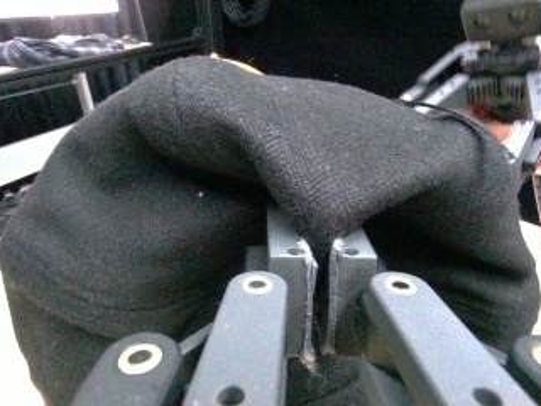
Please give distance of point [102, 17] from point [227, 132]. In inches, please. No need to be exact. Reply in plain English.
roughly 76 inches
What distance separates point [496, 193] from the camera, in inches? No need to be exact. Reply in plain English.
I'd estimate 4 inches.
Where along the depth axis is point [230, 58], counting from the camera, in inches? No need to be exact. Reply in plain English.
Its depth is about 64 inches.
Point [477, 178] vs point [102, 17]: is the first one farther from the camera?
Nope.
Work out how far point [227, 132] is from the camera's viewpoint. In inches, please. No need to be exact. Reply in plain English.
That's 4 inches.
